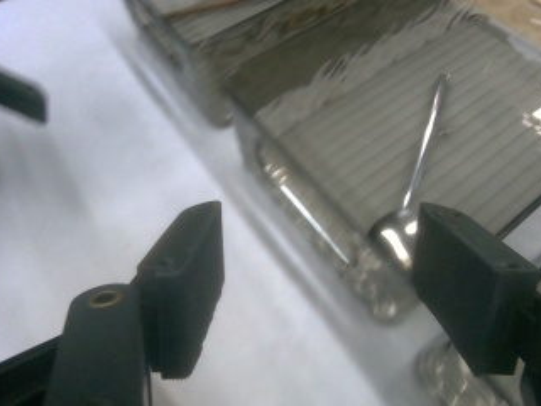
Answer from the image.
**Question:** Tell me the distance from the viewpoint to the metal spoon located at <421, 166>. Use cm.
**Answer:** Close to 25.1 centimetres.

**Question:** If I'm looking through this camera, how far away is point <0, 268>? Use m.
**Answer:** Around 0.243 metres.

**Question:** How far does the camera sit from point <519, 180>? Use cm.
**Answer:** It's 24.1 centimetres away.

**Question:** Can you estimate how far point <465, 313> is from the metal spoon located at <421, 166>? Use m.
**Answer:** Close to 0.192 metres.

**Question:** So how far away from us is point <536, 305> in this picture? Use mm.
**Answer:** Roughly 67 millimetres from the viewpoint.

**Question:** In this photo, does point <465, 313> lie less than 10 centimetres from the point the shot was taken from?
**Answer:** yes

